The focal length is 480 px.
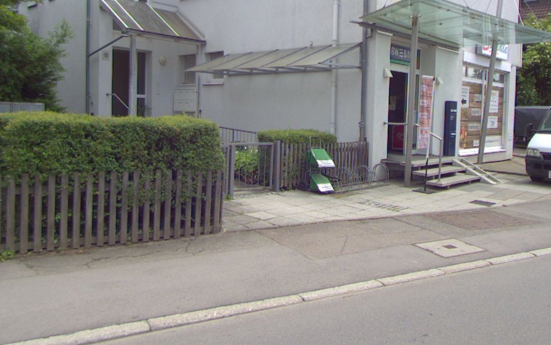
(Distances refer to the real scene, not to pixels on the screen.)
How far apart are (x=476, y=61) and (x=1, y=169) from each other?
1439cm

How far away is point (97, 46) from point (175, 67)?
284cm

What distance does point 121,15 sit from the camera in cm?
1345

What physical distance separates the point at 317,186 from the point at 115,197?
444cm

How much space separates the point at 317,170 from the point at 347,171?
1.39 m

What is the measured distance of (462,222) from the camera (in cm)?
733

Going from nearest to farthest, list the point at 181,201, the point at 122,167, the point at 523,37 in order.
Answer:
the point at 122,167
the point at 181,201
the point at 523,37

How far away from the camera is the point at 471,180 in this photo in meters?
11.5

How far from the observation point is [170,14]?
50.3 ft

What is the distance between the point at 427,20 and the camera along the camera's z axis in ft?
43.2

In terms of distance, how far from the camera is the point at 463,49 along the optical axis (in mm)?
14564

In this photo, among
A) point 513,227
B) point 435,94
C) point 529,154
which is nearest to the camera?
point 513,227

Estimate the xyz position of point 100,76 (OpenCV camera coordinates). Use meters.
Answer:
(-5.23, -2.75, 14.22)

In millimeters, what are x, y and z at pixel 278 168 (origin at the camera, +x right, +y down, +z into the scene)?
(49, -75, 9042)

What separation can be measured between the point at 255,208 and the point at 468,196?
4638 mm

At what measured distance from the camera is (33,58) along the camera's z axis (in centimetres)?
1183

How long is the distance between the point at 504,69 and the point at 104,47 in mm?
14038

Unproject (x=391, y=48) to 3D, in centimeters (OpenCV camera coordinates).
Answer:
(295, -303, 1206)

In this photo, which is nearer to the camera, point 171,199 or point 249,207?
point 171,199

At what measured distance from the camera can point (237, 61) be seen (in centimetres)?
1190

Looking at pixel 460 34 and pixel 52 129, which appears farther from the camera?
pixel 460 34

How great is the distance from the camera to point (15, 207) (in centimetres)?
516

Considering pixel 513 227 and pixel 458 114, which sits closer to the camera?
pixel 513 227
